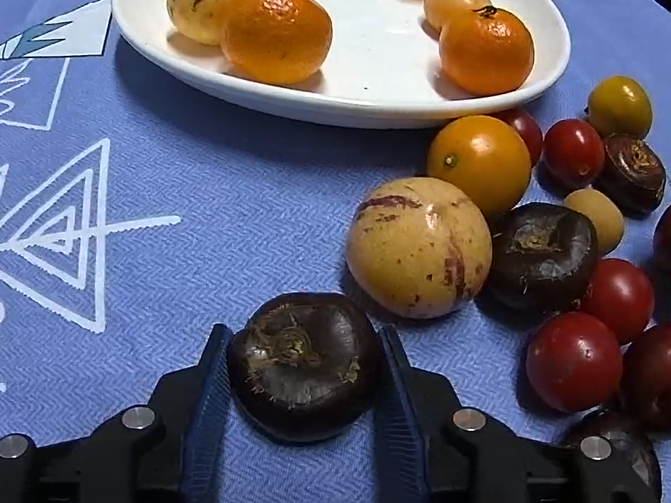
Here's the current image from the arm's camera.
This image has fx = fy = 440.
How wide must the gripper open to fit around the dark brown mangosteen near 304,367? Maybe 4.0 cm.
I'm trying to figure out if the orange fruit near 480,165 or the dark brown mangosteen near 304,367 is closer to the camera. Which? the dark brown mangosteen
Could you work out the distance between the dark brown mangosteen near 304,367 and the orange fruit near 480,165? Straight line: 8.4 cm.
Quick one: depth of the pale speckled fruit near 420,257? Maybe 11.4 cm.
